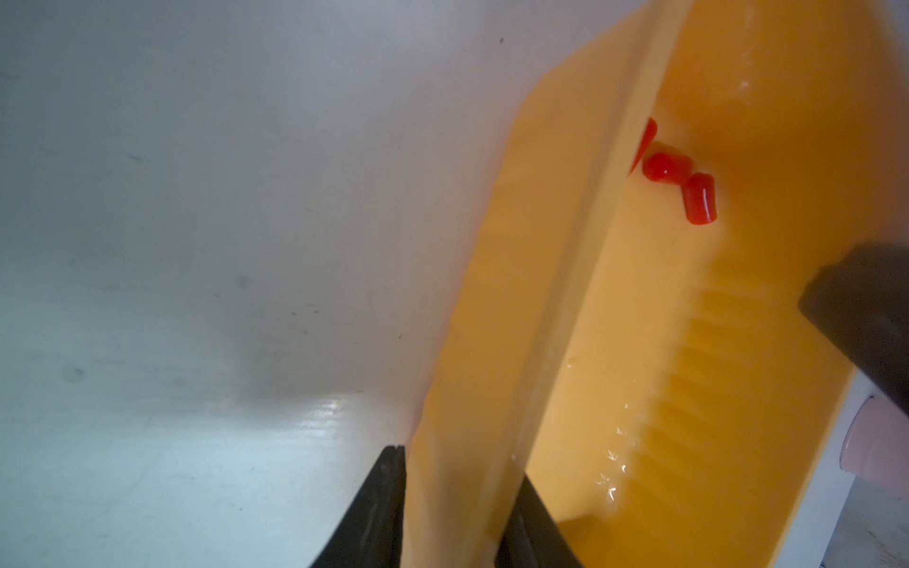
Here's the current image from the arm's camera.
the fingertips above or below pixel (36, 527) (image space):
above
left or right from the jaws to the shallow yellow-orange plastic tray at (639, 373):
right
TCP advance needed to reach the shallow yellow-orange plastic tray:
6.2 cm
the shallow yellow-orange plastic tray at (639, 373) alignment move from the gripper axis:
right 9.7 cm, down 2.4 cm
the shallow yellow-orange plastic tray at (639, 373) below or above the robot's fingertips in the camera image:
above
